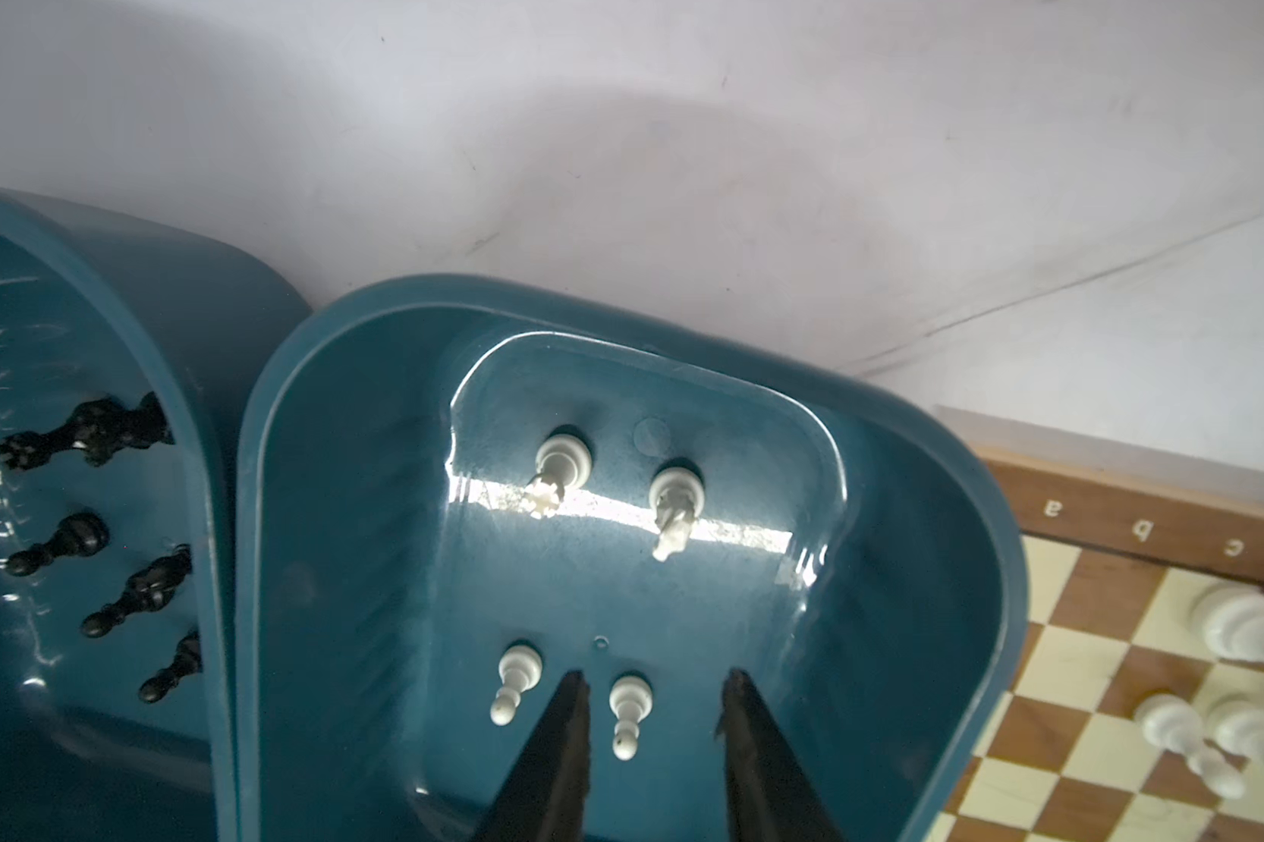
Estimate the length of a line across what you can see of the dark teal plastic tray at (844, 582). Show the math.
True size ~ 16.4 cm
Edges: (240, 582), (1024, 582)
Size in pixels = 1024 - 240 = 784 px
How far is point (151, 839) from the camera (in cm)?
20.4
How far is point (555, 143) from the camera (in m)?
0.144
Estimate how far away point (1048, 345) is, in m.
0.147
